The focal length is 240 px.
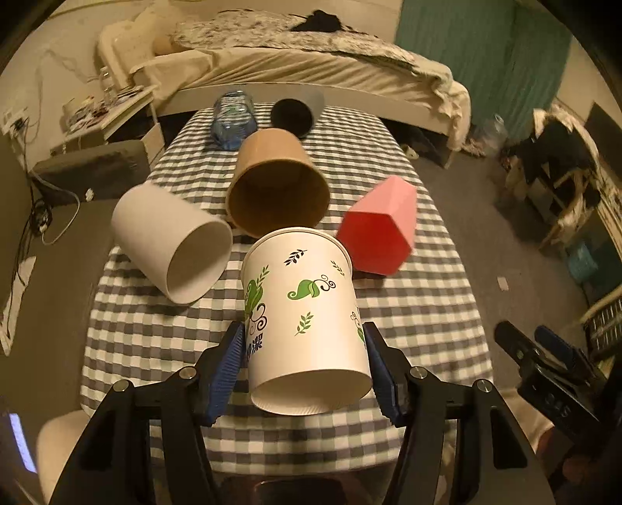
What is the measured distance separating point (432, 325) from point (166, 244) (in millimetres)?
226

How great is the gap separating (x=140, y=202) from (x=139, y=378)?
14.1 centimetres

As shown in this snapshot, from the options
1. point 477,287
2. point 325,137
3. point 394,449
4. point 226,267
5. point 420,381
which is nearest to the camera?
point 420,381

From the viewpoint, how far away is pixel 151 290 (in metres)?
0.185

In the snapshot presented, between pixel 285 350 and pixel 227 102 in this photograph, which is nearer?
pixel 285 350

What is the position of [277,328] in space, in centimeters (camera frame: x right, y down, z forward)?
(-1.0, 2.4, 9.1)

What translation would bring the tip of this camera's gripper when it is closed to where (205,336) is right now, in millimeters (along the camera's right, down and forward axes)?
(-76, 21, 41)

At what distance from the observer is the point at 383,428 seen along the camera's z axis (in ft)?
0.470

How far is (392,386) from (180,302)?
158 millimetres

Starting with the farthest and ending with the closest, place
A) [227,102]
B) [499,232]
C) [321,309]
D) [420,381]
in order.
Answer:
[499,232], [227,102], [321,309], [420,381]

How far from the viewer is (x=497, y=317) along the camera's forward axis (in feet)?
2.509

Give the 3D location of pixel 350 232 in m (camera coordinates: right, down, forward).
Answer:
(0.040, -0.028, 0.193)

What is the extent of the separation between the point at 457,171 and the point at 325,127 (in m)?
1.534

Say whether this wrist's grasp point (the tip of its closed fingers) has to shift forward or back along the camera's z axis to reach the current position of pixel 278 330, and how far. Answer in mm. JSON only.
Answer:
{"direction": "back", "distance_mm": 40}

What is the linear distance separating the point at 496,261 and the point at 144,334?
1380 millimetres

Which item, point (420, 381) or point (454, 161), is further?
point (454, 161)

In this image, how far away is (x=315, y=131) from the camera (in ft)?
1.175

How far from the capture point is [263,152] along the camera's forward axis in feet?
0.571

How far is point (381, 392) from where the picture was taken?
77 mm

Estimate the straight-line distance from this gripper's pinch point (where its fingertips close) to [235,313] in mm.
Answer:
77

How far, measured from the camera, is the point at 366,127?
391 mm

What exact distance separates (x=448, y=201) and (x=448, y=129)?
0.469 meters

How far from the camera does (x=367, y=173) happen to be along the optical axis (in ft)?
0.999

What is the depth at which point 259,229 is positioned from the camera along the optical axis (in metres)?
0.222

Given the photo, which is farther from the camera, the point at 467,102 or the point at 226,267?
the point at 467,102

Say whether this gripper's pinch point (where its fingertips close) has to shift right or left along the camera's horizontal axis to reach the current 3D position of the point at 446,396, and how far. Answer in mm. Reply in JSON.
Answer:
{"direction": "right", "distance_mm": 47}

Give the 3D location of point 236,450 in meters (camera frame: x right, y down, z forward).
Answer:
(-0.047, 0.131, 0.127)
